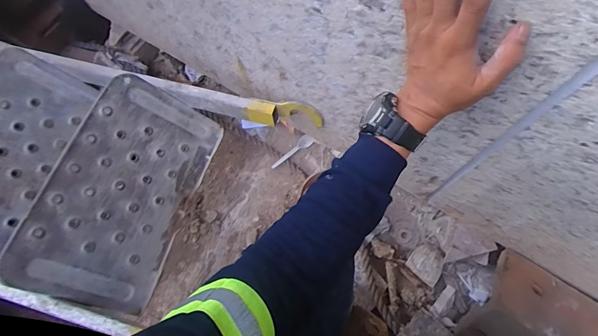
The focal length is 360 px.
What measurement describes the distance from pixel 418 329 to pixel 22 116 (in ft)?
3.001

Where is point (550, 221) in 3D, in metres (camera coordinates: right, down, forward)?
(0.402, 0.085, 0.561)

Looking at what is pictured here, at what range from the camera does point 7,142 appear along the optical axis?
0.738m

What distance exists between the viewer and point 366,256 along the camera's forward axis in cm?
84.0

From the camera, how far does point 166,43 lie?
0.879m

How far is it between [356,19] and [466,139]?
23.1 centimetres

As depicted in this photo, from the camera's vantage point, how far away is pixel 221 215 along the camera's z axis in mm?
905

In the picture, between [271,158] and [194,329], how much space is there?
67.0cm

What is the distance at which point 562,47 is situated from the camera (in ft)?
0.966

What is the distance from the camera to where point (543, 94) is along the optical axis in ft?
1.151

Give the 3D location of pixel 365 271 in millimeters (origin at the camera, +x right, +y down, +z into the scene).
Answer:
(153, 236, 826)

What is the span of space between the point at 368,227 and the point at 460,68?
0.626 ft

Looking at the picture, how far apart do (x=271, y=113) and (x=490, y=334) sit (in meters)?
0.600

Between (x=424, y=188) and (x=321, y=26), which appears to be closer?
(x=321, y=26)

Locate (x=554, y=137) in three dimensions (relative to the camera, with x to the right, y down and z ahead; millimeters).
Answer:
(289, -34, 394)

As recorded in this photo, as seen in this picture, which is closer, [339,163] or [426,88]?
[426,88]

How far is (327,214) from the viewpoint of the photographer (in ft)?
1.248

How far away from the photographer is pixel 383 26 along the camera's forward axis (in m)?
0.398

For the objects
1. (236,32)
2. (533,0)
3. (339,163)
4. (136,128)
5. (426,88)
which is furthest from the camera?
(136,128)

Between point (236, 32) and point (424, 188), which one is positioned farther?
point (424, 188)

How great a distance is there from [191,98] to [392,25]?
1.615 ft

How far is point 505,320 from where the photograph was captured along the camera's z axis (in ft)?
2.145

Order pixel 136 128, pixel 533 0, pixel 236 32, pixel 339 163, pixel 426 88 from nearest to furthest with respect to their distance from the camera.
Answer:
pixel 533 0, pixel 426 88, pixel 339 163, pixel 236 32, pixel 136 128
